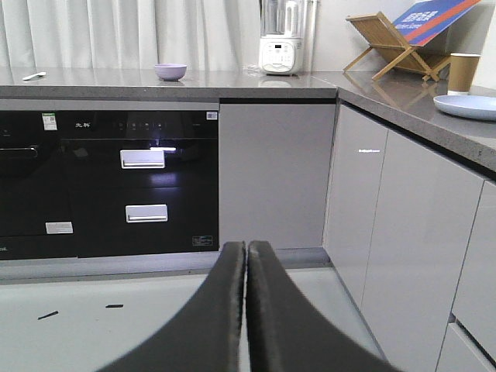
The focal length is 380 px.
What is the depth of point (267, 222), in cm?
166.1
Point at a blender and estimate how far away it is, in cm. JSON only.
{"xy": [283, 15], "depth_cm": 181.6}
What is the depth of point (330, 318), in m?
1.443
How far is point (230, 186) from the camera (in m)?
1.579
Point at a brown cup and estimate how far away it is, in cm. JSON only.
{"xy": [462, 63], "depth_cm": 124.6}
